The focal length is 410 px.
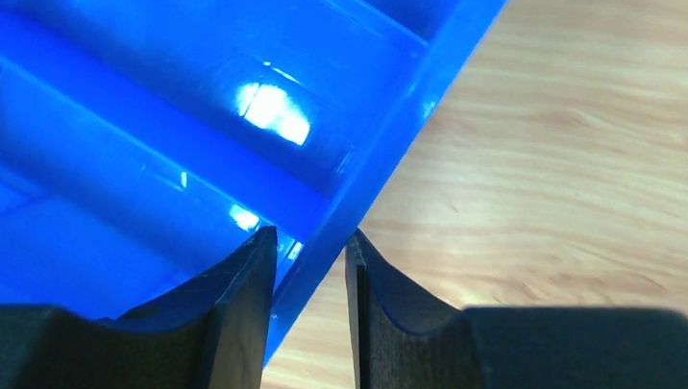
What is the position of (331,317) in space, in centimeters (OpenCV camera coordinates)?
(-0.7, 6.9, 23.4)

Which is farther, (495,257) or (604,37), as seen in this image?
(495,257)

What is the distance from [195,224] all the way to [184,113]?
0.06 metres

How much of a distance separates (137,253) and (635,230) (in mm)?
253

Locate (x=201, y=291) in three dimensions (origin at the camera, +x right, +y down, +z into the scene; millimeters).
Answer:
(-31, 21, 87)

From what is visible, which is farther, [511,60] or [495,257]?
[495,257]

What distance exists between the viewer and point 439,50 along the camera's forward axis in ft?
0.39

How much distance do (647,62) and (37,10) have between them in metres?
0.28

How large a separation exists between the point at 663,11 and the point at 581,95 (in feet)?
0.15

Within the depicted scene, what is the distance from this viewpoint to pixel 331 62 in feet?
0.61

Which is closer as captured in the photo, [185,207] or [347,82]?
[347,82]

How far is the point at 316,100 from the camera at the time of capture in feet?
0.63

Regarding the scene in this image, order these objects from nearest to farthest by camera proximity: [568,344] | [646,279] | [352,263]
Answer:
[568,344] < [352,263] < [646,279]

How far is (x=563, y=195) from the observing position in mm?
204

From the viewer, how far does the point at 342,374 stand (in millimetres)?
244

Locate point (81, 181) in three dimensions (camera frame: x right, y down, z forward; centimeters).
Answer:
(-14.1, -0.7, 21.4)

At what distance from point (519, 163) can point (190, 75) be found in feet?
0.54

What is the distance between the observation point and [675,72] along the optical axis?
0.607 feet

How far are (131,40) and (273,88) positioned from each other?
7.3cm

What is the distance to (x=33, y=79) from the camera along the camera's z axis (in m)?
0.16

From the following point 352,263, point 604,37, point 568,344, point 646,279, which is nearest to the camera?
point 568,344

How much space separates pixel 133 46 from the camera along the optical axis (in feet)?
0.63

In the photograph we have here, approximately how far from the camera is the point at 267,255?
11.2 cm
